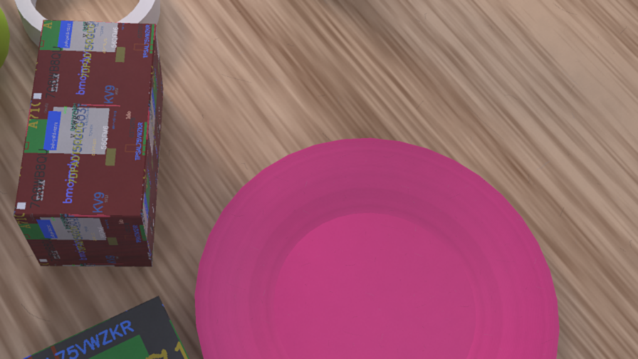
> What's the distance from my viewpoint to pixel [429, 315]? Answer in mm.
approx. 493 mm
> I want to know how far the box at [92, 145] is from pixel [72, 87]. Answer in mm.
approx. 40 mm
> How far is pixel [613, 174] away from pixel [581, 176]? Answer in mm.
approx. 23 mm
